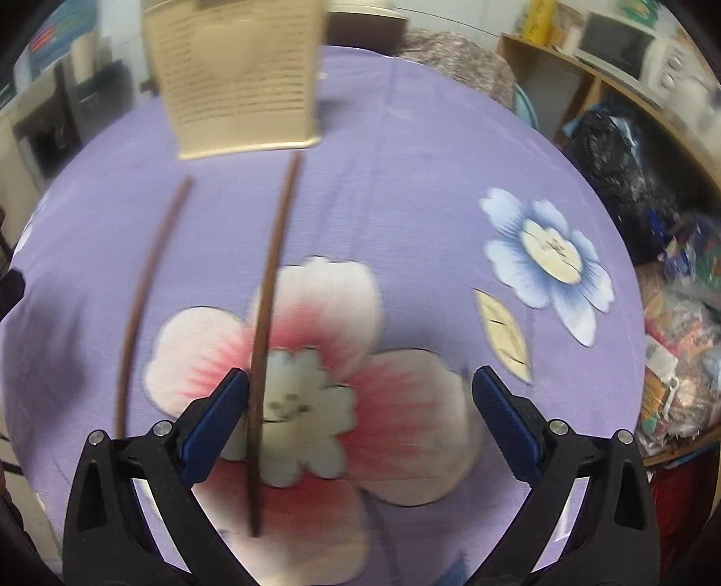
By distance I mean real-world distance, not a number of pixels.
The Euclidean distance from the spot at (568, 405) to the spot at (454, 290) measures 4 inches.
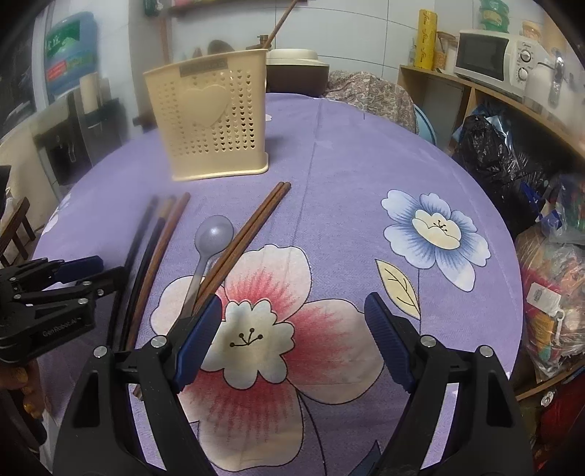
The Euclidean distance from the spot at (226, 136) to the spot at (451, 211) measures 11 inches.
